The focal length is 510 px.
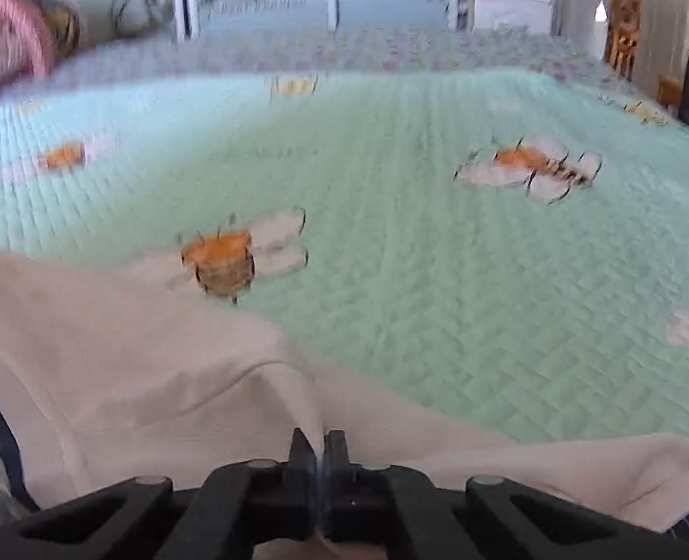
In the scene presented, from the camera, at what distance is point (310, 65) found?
3.179 ft

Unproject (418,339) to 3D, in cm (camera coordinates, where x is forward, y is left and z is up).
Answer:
(29.5, -4.3, -3.4)

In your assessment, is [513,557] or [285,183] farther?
[285,183]

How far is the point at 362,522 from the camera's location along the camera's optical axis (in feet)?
0.291

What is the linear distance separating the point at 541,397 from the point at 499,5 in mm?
2339

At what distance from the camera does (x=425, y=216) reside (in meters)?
0.421

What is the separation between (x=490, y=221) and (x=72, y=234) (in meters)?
0.367

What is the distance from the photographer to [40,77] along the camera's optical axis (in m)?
1.258

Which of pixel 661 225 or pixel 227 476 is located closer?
pixel 227 476

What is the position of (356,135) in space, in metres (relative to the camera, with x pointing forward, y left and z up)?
(0.590, -0.015, 0.171)

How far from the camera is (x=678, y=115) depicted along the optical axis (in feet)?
4.506

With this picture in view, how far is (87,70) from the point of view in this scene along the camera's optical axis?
47.70 inches

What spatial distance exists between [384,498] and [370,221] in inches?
13.17

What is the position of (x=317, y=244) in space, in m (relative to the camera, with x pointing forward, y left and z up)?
(0.384, 0.020, 0.027)

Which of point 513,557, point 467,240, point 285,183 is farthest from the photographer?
point 285,183

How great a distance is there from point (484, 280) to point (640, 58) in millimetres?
3162

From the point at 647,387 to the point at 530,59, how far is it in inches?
40.30

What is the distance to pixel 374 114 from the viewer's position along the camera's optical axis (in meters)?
0.656

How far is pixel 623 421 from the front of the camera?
0.772 feet

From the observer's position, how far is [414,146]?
555mm

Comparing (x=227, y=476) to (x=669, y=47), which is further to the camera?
(x=669, y=47)

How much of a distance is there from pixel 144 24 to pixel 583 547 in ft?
9.249

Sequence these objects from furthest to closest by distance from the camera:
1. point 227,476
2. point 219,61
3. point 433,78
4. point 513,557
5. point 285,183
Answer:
1. point 219,61
2. point 433,78
3. point 285,183
4. point 227,476
5. point 513,557
